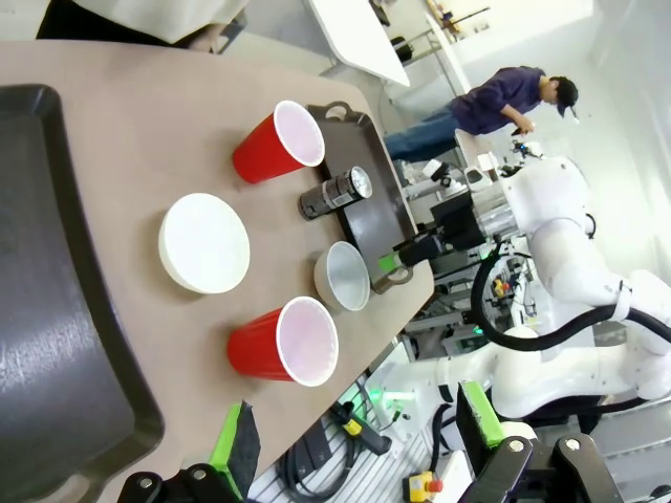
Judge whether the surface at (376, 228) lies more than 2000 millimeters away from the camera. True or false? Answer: false
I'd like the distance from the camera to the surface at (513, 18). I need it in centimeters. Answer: 272.6 centimeters
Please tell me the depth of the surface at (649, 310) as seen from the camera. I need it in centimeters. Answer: 42.7 centimeters
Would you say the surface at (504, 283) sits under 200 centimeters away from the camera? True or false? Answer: false
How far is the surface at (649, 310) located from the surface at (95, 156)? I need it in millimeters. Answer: 762 millimeters
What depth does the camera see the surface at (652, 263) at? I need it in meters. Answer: 2.961 meters
